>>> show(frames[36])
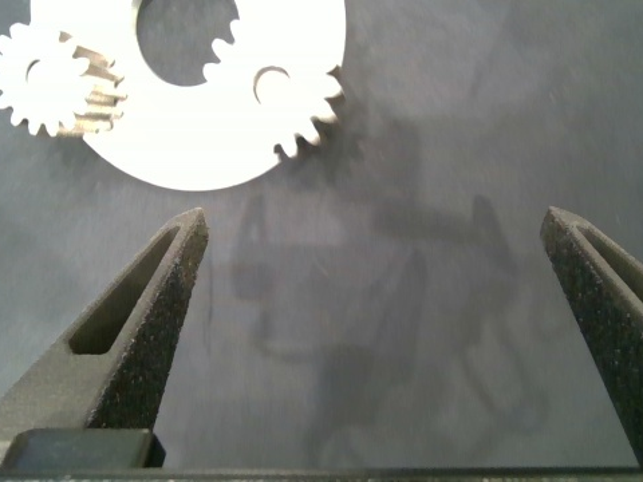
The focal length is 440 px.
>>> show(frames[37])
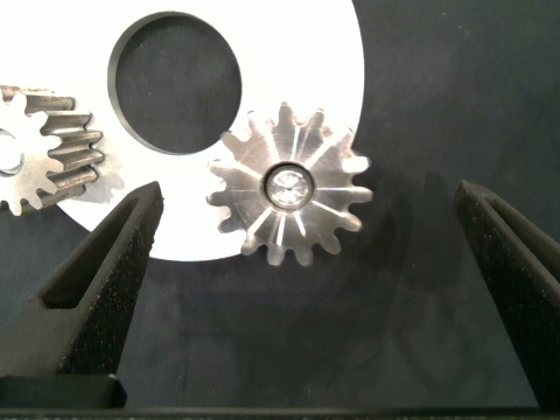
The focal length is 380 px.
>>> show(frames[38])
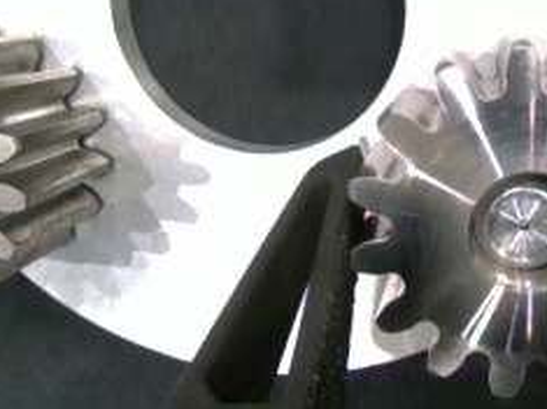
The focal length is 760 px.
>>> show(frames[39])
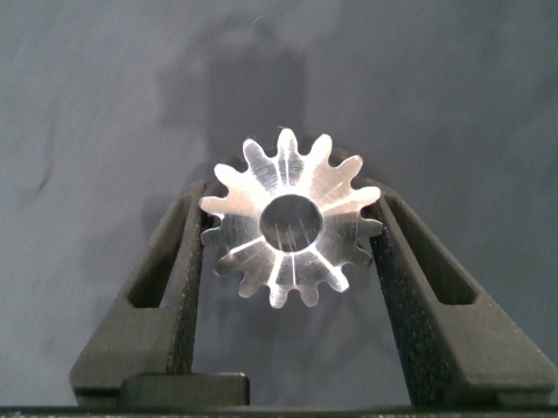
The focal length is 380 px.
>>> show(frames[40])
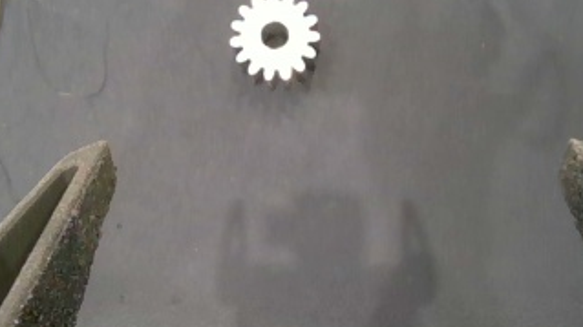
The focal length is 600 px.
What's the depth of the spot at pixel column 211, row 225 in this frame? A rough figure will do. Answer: 36 cm
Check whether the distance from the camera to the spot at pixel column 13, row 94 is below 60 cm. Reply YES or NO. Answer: YES
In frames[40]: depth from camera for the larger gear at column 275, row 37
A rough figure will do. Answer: 35 cm
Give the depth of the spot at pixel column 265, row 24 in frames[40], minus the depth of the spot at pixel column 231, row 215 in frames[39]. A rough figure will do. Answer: 23 cm
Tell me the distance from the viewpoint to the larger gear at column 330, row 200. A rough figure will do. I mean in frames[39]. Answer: 10 cm
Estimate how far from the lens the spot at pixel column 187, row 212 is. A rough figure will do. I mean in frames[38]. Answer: 14 cm
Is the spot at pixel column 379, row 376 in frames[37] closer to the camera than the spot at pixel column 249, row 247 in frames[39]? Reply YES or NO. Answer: NO
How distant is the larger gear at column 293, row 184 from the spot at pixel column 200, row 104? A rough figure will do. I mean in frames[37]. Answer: 6 cm
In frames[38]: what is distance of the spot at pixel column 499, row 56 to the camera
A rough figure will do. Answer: 10 cm
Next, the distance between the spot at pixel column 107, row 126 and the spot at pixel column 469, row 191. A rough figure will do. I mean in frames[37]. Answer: 13 cm
